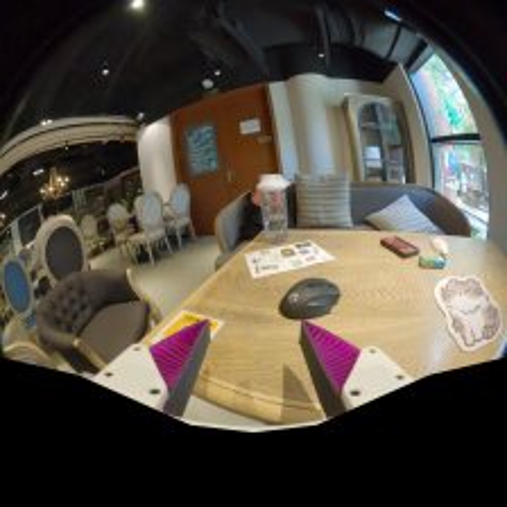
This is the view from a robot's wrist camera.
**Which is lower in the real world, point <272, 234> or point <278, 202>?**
point <272, 234>

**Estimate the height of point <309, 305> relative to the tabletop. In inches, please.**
0.8 in

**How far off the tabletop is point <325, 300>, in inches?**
0.8 in

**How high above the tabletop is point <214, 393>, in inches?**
0.0 in

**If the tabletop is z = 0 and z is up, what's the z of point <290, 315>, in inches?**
0.0 in

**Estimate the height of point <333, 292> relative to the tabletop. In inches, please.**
0.9 in

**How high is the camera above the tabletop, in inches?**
9.1 in

